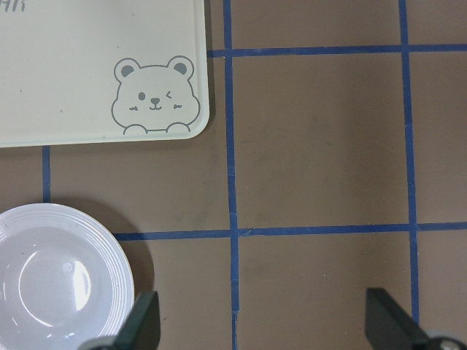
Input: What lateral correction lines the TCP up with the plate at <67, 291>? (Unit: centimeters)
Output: left: 23.2
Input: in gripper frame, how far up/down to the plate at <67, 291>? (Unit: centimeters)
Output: down: 12.6
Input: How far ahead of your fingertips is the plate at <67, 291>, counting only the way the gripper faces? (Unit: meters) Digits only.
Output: 0.271
